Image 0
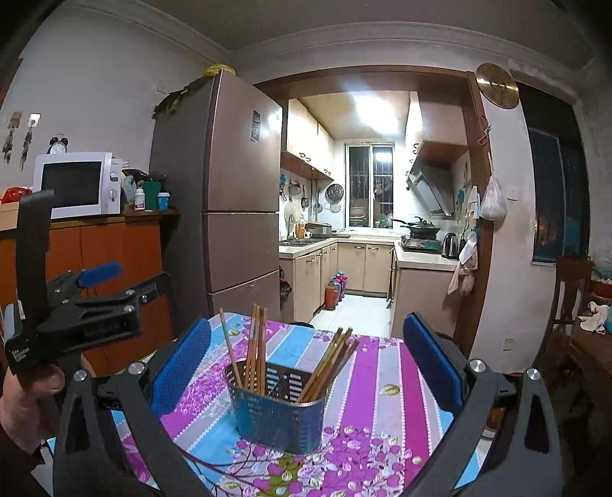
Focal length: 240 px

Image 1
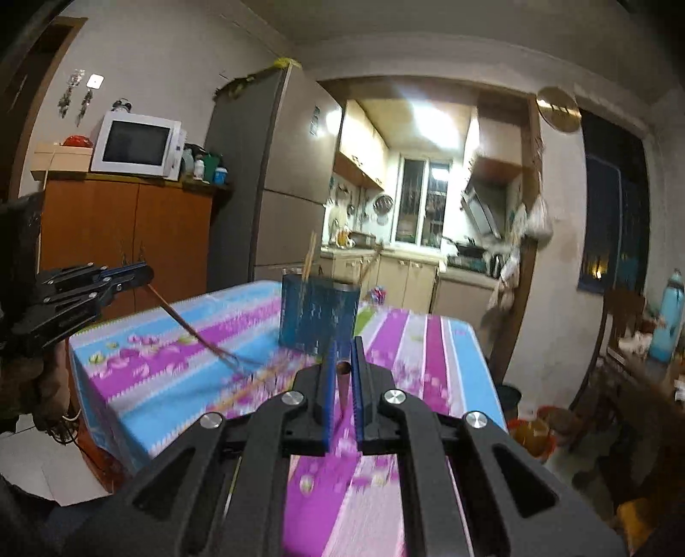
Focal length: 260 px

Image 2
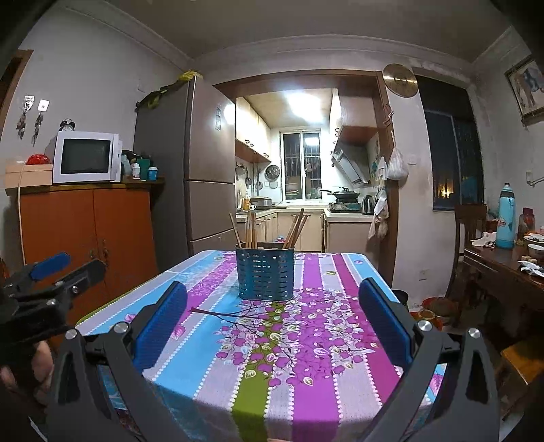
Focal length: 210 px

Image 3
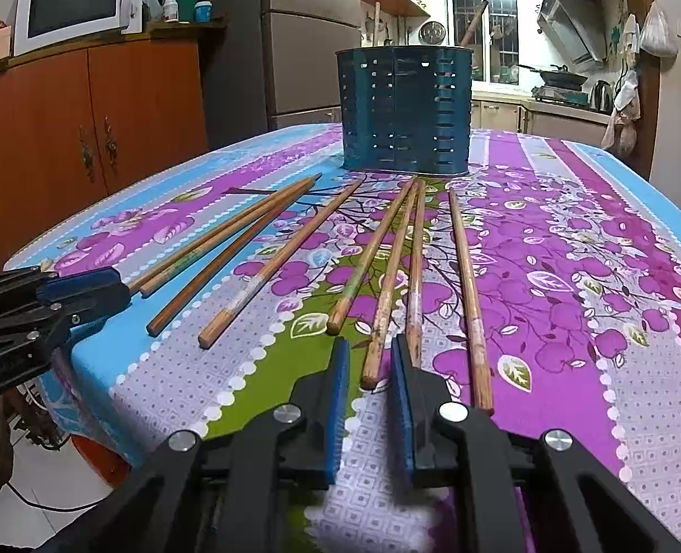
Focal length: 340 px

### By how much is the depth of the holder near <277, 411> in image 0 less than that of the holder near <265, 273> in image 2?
0.8 ft.

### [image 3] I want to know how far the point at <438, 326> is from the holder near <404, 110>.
0.8 ft.

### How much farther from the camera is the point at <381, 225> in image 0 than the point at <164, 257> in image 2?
7.5 ft.

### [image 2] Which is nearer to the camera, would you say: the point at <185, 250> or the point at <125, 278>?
The point at <125, 278>.

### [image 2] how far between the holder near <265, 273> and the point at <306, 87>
6.3 ft.

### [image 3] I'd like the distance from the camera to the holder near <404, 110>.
1.0 ft.

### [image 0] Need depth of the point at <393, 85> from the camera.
4.2 ft.

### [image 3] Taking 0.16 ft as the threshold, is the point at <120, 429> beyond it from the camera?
Yes.

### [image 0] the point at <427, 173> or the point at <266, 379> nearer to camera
The point at <266, 379>.

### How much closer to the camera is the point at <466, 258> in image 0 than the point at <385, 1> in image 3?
3.3 ft.

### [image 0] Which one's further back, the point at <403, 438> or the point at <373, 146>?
The point at <373, 146>.

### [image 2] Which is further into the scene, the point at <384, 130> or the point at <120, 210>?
The point at <384, 130>.

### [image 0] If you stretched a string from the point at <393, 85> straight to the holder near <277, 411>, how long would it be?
6.1 ft.

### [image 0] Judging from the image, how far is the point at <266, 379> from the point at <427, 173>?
7.2 ft.

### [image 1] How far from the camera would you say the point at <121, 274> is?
0.5 ft.

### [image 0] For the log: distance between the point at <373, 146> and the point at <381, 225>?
4.1 ft.

